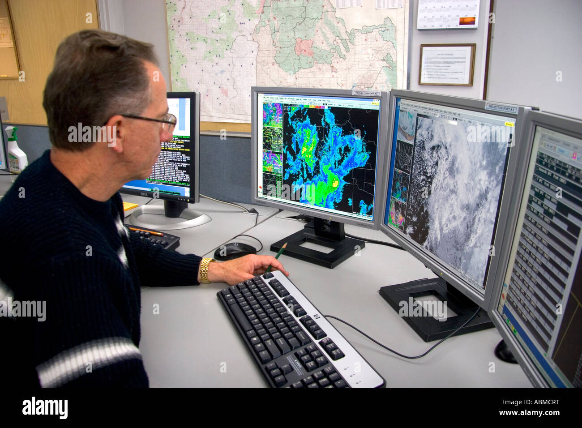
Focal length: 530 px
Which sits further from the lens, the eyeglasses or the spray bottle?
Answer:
the spray bottle
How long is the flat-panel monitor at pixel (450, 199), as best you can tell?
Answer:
18.2in
